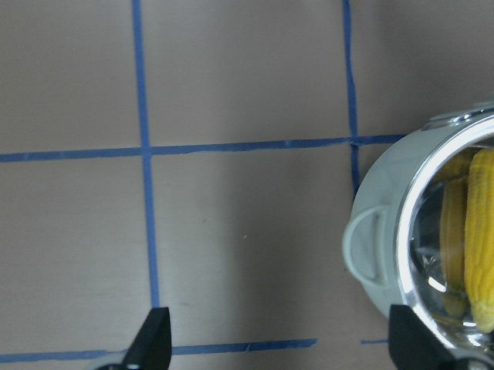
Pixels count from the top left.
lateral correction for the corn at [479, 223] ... right
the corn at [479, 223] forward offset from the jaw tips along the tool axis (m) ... 0.18
